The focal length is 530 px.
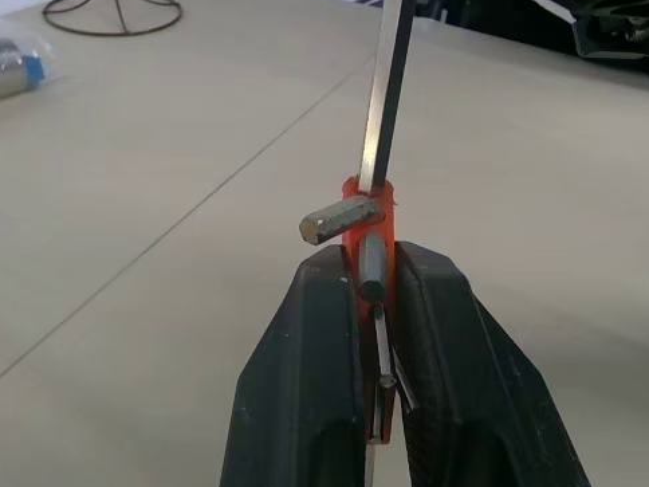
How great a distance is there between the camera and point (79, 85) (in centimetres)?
48.1

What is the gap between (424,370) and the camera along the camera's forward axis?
0.220 ft

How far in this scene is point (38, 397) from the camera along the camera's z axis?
0.804ft

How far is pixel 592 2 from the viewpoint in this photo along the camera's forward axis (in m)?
0.087

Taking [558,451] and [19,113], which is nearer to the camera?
[558,451]

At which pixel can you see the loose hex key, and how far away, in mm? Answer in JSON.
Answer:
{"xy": [388, 52], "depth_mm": 84}

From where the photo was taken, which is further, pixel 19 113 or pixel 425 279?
pixel 19 113

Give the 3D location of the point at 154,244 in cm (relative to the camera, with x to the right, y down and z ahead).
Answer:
(-10.4, 0.1, 32.7)

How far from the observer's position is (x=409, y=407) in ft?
0.235

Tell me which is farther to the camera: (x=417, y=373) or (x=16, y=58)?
(x=16, y=58)

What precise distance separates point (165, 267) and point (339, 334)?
263mm

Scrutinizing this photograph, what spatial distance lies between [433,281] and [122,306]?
248mm

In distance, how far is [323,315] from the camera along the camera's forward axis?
7.1 centimetres

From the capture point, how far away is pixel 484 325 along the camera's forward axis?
0.232 ft

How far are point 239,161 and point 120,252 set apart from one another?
4.91 inches

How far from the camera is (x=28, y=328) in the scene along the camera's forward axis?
10.73 inches

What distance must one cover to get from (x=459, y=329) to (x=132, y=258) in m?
0.280

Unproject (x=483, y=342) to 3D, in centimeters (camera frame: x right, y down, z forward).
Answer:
(2.0, 1.3, 6.8)
